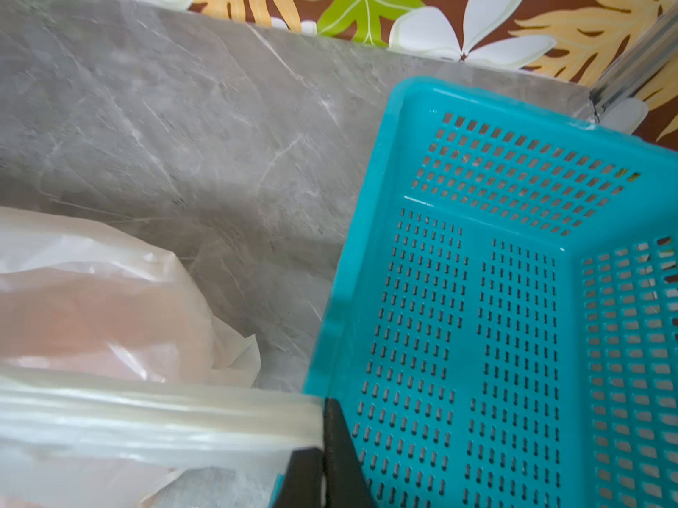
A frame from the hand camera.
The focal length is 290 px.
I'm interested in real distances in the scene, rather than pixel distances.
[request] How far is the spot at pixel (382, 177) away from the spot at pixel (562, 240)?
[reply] A string stretched from the spot at pixel (382, 177) to the spot at pixel (562, 240) would measure 23.5 centimetres.
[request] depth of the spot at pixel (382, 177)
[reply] The spot at pixel (382, 177) lies at roughly 19.5 centimetres from the camera.
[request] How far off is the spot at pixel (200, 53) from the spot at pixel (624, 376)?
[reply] Going straight from the spot at pixel (624, 376) to the spot at pixel (200, 53) covers 53.7 centimetres.
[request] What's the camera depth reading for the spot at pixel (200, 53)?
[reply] In camera coordinates, the spot at pixel (200, 53) has a depth of 35.8 centimetres.
